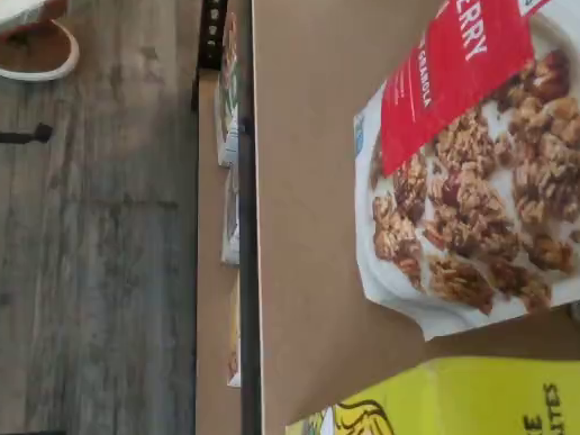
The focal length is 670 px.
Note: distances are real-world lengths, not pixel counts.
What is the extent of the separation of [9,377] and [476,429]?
938mm

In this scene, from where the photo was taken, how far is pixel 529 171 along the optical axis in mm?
208

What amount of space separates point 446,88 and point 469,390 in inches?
5.36

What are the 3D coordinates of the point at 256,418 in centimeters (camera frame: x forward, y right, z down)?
(29.2, -1.4, 8.7)

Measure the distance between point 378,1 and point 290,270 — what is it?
16.3 centimetres

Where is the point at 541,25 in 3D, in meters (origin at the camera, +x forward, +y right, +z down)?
(0.211, 0.077, -0.059)

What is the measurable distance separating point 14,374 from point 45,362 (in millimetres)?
44

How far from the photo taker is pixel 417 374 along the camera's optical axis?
15.2 cm

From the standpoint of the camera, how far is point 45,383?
37.63 inches

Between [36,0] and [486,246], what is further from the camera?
[36,0]

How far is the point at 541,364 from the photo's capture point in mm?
145

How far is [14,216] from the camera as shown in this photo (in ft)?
3.43

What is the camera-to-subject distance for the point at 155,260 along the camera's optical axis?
1054 mm

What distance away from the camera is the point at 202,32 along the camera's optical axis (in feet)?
3.37

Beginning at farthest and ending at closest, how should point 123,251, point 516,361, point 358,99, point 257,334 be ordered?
1. point 123,251
2. point 358,99
3. point 257,334
4. point 516,361

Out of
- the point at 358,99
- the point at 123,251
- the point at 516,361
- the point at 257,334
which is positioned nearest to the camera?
the point at 516,361

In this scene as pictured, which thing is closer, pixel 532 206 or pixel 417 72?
pixel 532 206

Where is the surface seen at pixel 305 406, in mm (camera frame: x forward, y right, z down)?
(284, 6, 80)

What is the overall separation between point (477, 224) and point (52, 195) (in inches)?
37.11

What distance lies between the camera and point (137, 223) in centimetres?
107.2

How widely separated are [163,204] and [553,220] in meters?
0.93

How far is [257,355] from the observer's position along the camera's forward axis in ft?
0.98
